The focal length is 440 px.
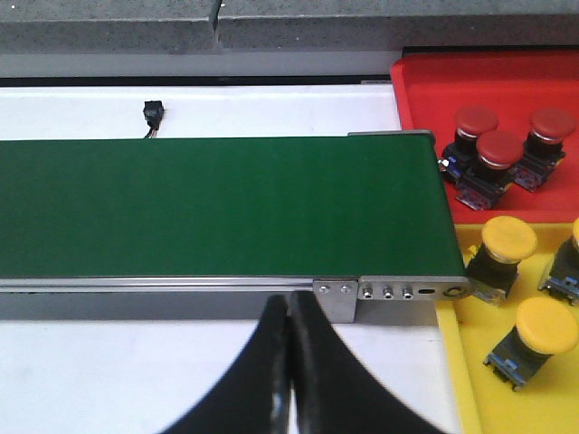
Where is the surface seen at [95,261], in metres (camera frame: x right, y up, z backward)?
(-0.145, -0.042, -0.340)

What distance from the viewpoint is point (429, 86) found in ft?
1.82

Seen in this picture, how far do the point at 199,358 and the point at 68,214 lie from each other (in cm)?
16.0

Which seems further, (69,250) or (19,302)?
(19,302)

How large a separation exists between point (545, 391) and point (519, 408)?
25 mm

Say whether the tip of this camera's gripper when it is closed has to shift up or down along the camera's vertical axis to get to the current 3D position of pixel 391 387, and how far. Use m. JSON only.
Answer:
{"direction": "down", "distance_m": 0.106}

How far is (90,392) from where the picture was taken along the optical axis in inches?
13.78

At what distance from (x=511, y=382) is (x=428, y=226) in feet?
0.42

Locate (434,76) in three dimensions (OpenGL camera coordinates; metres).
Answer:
(0.182, 0.160, -0.551)

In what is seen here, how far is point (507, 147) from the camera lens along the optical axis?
377 millimetres

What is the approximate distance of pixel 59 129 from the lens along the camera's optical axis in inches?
21.42

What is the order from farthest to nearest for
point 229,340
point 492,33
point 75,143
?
point 492,33 → point 75,143 → point 229,340

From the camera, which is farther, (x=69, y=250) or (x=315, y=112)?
(x=315, y=112)

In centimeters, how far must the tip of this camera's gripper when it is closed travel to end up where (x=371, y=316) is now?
27.6

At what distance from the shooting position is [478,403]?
1.070 ft

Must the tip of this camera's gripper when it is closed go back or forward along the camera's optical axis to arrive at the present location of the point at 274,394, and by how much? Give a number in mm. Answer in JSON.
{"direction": "back", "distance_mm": 47}

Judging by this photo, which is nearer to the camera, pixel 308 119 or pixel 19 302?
pixel 19 302

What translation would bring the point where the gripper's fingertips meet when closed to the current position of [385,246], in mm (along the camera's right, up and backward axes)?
(72, 2, -220)

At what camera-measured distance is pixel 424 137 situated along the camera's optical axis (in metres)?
0.41

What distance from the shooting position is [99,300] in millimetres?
392

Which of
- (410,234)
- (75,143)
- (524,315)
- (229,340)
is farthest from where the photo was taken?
(75,143)

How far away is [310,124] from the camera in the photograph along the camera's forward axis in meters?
0.53

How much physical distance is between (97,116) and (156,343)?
1.044ft

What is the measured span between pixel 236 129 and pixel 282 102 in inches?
2.84

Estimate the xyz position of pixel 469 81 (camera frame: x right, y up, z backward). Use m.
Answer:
(0.223, 0.153, -0.550)

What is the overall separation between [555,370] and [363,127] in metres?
0.30

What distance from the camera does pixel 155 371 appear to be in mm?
357
